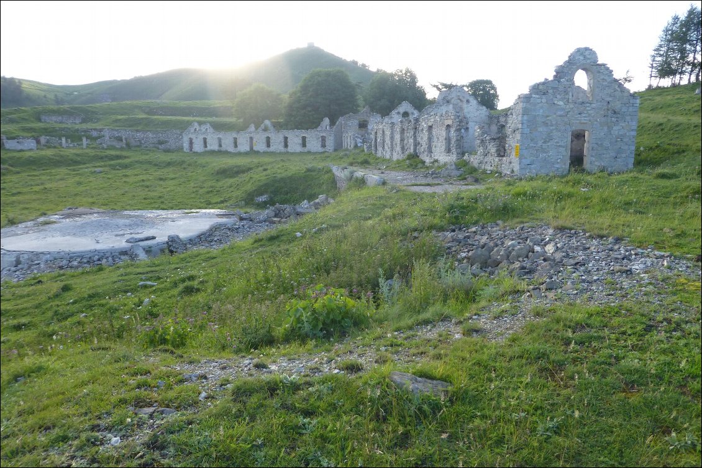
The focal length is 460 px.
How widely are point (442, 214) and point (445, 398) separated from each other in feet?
22.3

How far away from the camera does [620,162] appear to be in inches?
637

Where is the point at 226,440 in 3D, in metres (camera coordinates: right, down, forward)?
(-0.92, 1.53, 3.40)

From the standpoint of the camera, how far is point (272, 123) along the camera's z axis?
49.2 meters

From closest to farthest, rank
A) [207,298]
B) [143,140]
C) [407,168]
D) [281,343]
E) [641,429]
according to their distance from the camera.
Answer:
[641,429], [281,343], [207,298], [407,168], [143,140]

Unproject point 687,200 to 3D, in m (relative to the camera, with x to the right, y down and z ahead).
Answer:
(4.81, -0.48, 6.58)

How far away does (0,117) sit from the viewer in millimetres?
3250

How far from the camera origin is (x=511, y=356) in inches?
170

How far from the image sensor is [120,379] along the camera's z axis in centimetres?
409

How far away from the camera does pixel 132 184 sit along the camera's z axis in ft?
41.3

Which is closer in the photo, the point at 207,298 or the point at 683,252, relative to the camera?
the point at 683,252

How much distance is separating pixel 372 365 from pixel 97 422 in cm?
236

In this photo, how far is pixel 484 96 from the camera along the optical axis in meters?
55.3

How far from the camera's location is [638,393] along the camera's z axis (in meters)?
3.67

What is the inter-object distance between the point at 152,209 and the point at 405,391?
565 inches

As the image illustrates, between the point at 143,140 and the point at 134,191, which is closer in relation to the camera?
the point at 134,191

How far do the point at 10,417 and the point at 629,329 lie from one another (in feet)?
16.1

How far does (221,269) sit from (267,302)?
10.5ft

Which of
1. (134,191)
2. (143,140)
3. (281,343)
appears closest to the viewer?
(281,343)

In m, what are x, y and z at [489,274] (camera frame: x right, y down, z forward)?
(2.20, 0.64, 7.30)

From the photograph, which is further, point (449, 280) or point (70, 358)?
point (449, 280)

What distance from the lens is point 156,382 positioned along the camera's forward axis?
4.20 metres

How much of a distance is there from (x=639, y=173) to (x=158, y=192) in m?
16.7
